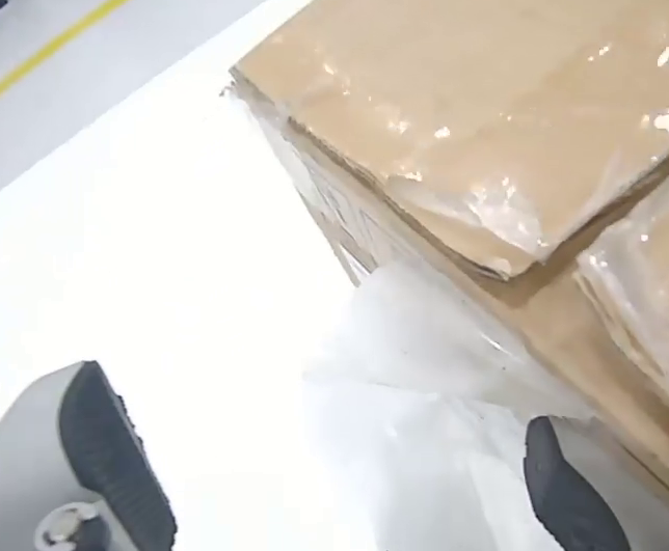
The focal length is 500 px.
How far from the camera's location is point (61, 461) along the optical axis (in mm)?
78

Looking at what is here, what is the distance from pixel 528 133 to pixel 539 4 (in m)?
0.04

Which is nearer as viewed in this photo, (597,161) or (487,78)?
(597,161)

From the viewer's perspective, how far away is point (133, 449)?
103 mm

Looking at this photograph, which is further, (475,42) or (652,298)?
(475,42)

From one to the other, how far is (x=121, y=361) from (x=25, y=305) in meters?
0.12

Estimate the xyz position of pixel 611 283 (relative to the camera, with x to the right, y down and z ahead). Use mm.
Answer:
(49, 1, 86)

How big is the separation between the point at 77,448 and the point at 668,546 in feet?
0.35

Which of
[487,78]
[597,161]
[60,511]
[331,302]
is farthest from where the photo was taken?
[331,302]

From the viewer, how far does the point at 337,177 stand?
0.439 feet

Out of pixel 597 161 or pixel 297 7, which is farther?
pixel 297 7

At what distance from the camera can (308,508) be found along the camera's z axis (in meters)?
0.25

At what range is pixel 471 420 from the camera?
0.24 metres

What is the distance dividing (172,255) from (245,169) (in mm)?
83

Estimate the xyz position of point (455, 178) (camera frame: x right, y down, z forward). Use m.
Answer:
(0.027, -0.021, 0.115)

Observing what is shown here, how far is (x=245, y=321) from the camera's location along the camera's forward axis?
323 mm

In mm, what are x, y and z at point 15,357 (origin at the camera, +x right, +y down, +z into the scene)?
(-238, 60, 373)

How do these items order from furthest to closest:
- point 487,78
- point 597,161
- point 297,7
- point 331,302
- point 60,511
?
point 297,7, point 331,302, point 487,78, point 597,161, point 60,511

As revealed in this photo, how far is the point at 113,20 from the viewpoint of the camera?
6.467 feet

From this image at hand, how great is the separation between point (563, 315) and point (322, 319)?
0.22m

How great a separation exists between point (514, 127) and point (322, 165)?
1.90 inches

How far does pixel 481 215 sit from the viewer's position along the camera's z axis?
108 mm

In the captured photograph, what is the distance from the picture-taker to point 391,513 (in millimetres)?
231
